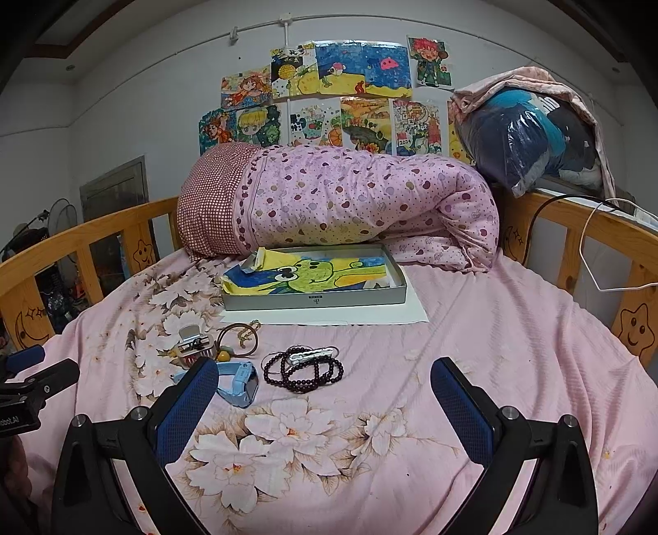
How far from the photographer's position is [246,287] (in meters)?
0.55

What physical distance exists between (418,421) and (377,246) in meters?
0.50

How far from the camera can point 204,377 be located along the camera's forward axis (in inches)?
3.63

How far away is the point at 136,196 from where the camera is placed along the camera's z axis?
131.8 centimetres

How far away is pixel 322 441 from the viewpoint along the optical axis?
21.3 cm

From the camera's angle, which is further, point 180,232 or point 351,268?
point 180,232

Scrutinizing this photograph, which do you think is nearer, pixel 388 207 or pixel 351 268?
pixel 388 207

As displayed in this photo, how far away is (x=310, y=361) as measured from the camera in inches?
12.94

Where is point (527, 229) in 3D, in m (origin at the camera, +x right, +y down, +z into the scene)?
(0.514, -0.145, 0.476)

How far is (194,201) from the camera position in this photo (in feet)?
2.20

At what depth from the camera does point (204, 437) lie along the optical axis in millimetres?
211

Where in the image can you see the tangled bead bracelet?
(304,371)

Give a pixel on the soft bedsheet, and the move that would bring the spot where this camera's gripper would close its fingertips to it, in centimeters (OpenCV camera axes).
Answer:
(473, 329), offset (22.6, 2.9, 20.5)

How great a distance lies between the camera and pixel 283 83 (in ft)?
3.34

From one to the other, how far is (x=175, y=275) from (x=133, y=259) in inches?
6.58

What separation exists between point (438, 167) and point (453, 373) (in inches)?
21.89

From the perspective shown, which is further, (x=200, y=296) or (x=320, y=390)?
(x=200, y=296)

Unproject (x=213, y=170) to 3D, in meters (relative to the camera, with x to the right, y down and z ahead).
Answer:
(-0.358, -0.373, 0.696)

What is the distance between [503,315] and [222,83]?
5.412ft
